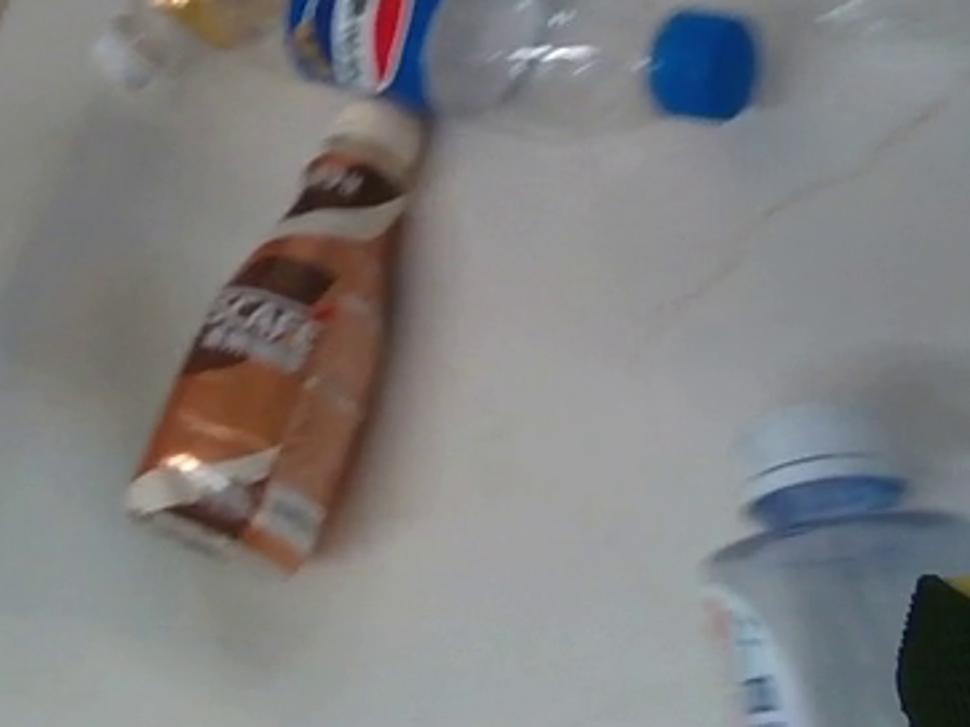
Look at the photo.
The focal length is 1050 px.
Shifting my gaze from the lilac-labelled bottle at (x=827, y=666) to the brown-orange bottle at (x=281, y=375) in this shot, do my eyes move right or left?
left
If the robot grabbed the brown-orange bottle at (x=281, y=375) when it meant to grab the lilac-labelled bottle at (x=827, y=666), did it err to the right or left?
left
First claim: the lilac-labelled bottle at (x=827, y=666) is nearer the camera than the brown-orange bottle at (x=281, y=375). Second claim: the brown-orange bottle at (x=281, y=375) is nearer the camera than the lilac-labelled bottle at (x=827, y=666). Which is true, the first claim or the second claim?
the first claim
